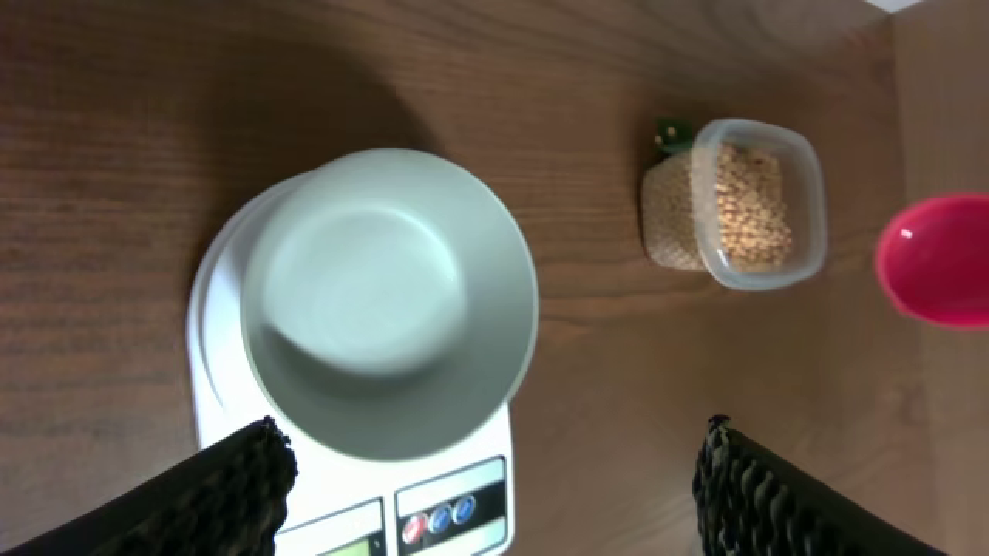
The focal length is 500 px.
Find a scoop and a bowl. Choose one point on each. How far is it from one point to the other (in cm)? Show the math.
Scoop: at (932, 254), depth ≈ 24.8 cm
Bowl: at (390, 298), depth ≈ 23.3 cm
Offset in the image plane ≈ 26.8 cm
Depth offset = 24.8 − 23.3 = 1.5 cm
Distance = √(offset in the image plane² + depth offset²) = √(26.8² + 1.5²) = 26.8 cm
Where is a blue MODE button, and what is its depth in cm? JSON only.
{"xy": [465, 507], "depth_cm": 27.5}
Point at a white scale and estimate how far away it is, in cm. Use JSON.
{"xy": [427, 507], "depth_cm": 26.1}
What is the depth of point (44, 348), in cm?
19.5
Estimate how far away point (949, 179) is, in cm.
67.9
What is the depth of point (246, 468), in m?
0.084
